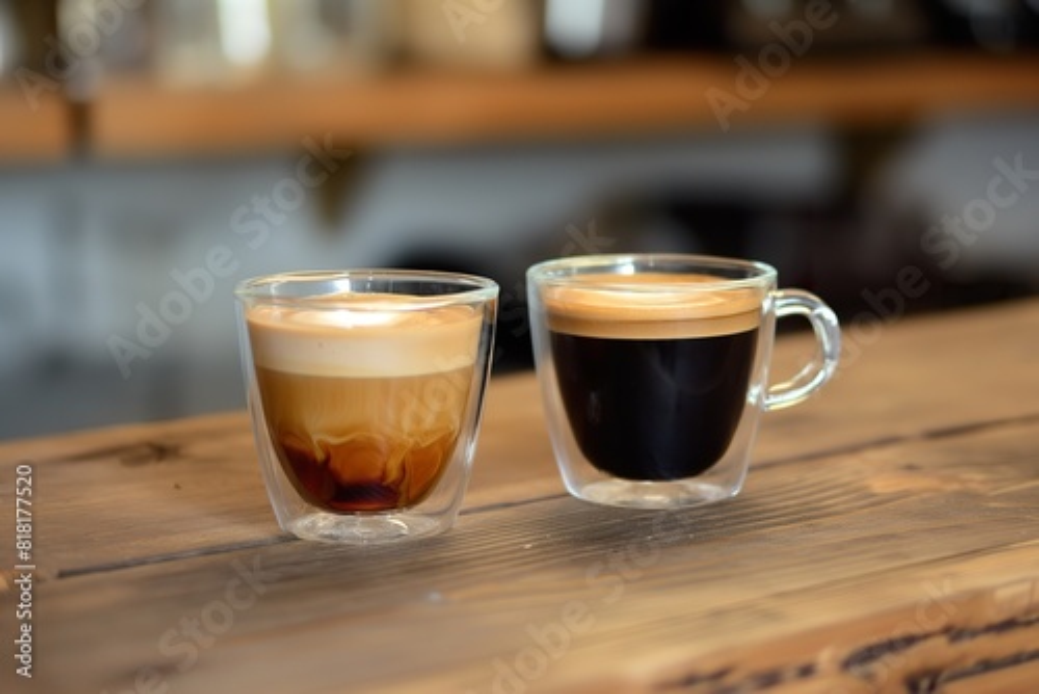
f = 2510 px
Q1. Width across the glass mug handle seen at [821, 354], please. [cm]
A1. 2.3

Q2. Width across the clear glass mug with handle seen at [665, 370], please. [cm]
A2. 9.2

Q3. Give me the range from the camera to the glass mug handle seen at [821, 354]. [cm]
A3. 80.1

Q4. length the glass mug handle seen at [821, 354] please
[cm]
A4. 3.4

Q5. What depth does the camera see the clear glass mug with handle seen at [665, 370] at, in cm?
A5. 75.9

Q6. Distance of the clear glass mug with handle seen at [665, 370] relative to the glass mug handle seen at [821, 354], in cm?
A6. 6.8

